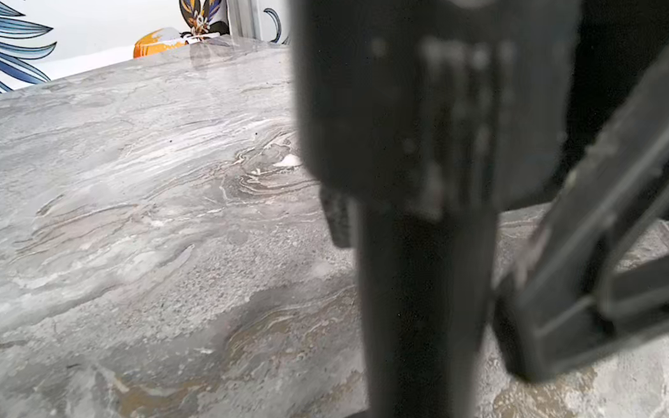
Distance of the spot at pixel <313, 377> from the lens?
17.9 centimeters
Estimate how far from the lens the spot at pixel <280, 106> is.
43.7 centimeters
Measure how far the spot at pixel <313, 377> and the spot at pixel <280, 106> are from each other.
30.4 centimeters
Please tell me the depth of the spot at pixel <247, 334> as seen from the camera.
20.2 centimeters
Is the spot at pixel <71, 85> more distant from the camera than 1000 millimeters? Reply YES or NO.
NO
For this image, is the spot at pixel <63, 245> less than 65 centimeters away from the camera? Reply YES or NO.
YES
